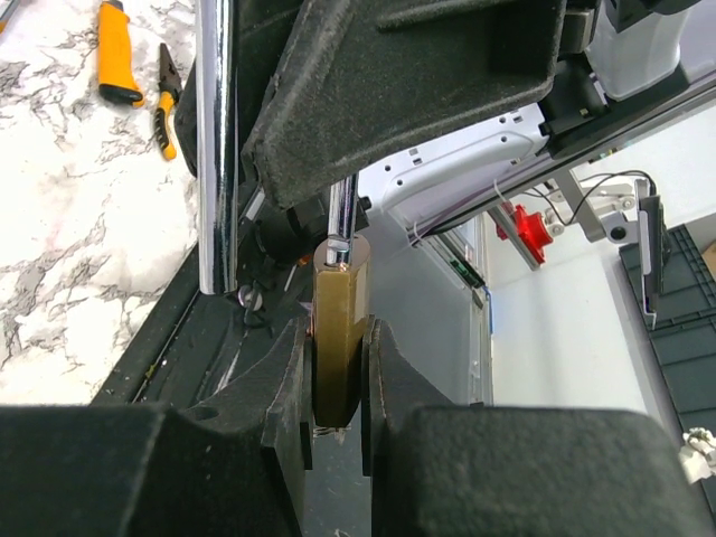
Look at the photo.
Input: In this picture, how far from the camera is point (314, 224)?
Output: About 17.6 in.
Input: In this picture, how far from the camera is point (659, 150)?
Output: About 101.9 in.
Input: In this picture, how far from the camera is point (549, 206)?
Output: About 55.3 in.
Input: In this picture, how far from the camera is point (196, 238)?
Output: About 18.0 in.
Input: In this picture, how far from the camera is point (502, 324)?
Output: About 108.4 in.
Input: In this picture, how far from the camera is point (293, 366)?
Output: About 3.8 in.
